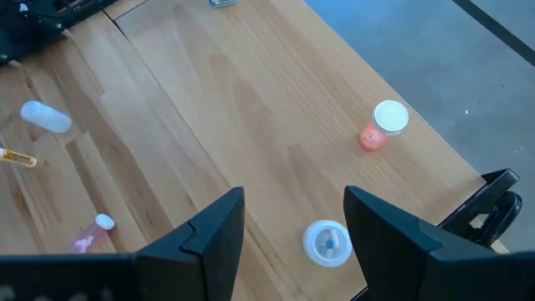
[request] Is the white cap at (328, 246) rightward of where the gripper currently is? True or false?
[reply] true
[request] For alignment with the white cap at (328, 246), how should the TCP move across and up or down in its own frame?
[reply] right 2.8 cm; down 7.4 cm
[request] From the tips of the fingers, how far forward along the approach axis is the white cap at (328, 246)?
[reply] 5.9 cm
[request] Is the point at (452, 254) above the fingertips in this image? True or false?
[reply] false
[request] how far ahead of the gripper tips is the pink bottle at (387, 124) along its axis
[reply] 10.6 cm
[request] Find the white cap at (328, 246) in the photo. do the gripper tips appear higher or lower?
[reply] higher
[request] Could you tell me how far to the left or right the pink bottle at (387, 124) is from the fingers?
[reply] right 7.8 cm
